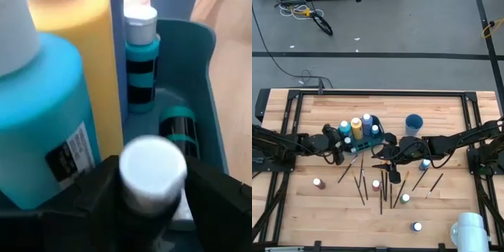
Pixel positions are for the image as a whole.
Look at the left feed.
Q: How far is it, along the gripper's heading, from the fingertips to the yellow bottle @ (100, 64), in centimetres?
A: 2.0 cm ahead.
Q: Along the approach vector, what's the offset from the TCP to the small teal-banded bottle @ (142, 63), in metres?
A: Around 0.106 m forward.
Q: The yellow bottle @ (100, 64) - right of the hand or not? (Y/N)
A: N
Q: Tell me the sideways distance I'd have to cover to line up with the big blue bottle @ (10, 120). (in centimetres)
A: Approximately 4.1 cm to the left.
